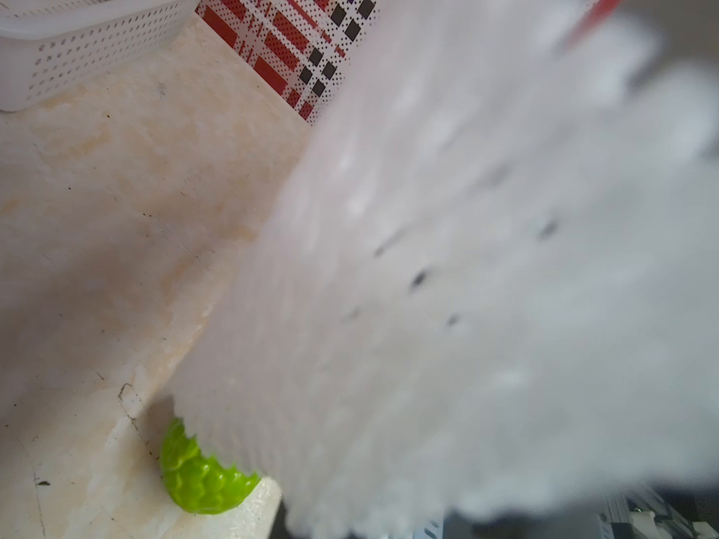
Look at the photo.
[request] What's the vertical misalignment between the gripper heading and the bright green bumpy custard apple, seen in the wrist cam?
[reply] Down: 0.108 metres
[request] The gripper must shift which way to line up with the bright green bumpy custard apple, left or right?
[reply] Left
[request] Up or down from the gripper's aim in the wrist cam: how far to the white basket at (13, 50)?
[reply] Up: 0.124 metres
[request] My fingers vs the white basket: how far apart, left to right?
[reply] Left: 0.212 metres
